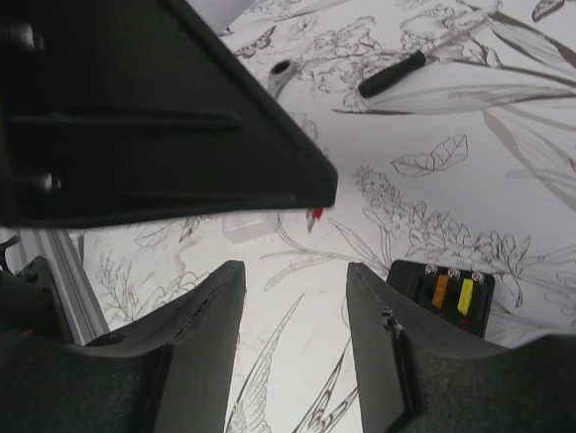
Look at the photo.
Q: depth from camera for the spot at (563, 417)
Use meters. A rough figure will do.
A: About 0.03 meters from the camera.
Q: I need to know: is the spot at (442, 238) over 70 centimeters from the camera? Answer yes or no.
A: no
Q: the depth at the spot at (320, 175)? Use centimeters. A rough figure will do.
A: Depth: 11 centimeters.
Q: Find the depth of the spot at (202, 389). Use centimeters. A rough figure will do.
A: Close to 9 centimeters.
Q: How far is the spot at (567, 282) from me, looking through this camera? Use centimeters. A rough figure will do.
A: Somewhere near 23 centimeters.
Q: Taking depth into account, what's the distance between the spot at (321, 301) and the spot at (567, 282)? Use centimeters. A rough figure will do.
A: Around 16 centimeters.
